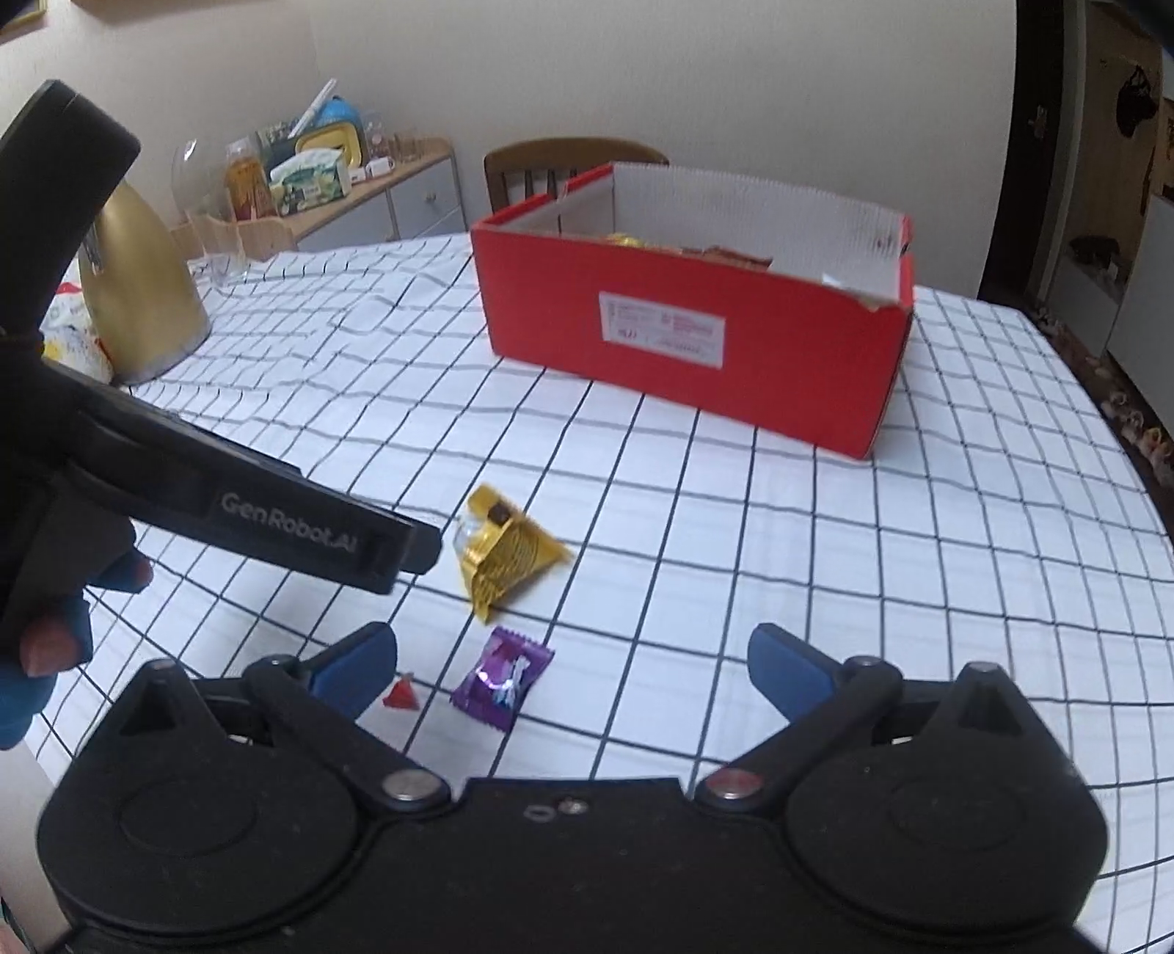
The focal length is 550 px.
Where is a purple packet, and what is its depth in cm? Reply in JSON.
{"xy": [491, 693], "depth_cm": 21.1}
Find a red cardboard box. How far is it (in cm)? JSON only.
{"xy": [792, 349], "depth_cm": 27.4}
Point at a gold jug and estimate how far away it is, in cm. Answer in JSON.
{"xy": [144, 306], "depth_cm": 44.0}
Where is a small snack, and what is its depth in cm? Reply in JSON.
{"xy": [503, 548], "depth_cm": 23.9}
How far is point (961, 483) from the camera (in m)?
0.280
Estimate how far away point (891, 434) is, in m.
0.315
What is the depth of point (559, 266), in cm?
31.6
